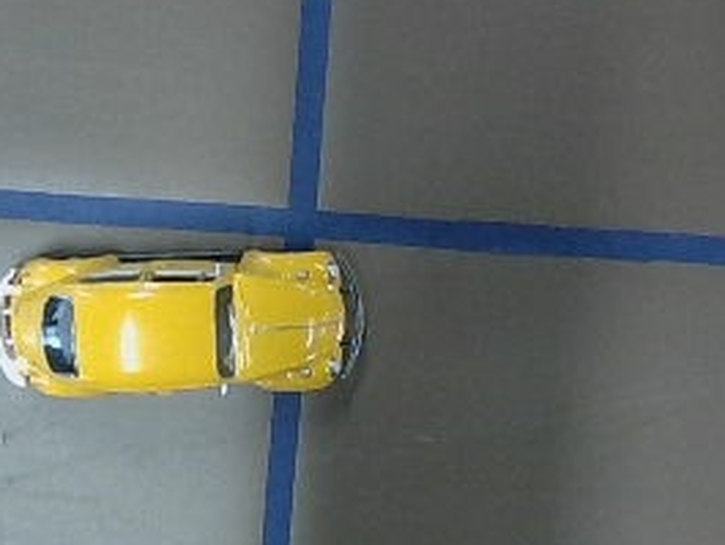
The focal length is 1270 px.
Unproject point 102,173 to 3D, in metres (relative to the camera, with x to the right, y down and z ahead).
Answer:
(-0.090, -0.034, 0.441)

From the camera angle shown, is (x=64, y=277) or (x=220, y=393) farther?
(x=220, y=393)

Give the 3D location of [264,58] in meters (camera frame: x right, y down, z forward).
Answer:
(-0.034, -0.072, 0.440)

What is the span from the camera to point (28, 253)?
44.2 cm

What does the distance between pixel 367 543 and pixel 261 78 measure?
0.562 feet

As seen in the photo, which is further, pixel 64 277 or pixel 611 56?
pixel 611 56

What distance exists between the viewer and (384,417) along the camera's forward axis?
0.458 meters

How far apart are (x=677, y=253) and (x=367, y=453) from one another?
0.423ft

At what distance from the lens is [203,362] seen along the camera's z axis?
0.410 metres

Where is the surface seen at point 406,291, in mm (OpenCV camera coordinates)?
(15, 7, 454)

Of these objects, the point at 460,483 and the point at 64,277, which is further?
the point at 460,483

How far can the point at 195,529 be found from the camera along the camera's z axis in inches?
18.02

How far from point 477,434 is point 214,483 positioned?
97 mm

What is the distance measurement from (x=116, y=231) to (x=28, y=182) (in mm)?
35

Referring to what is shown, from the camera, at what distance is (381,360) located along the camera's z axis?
17.95 inches

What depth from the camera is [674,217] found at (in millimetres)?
457

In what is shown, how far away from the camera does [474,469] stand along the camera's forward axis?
462 millimetres

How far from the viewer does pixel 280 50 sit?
0.440 m

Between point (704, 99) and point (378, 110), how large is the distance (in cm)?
11.1

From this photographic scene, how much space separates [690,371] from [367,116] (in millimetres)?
147

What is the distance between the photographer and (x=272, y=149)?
445mm
